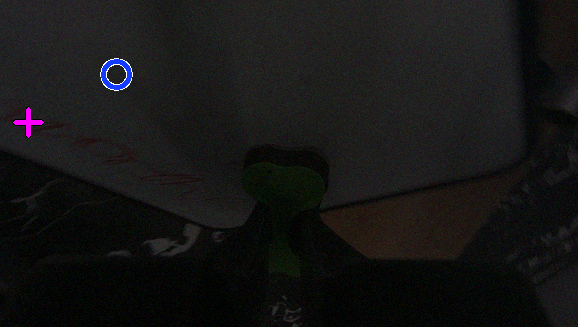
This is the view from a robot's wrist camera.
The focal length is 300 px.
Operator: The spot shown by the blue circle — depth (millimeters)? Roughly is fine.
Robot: Measured from the camera, the spot shown by the blue circle is 108mm away.
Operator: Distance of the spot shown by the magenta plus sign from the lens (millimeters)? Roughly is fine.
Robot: In camera coordinates, the spot shown by the magenta plus sign has a depth of 125mm.
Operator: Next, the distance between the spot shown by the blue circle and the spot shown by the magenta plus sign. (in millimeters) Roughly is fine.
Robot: Straight-line distance, the spot shown by the blue circle to the spot shown by the magenta plus sign: 53mm.
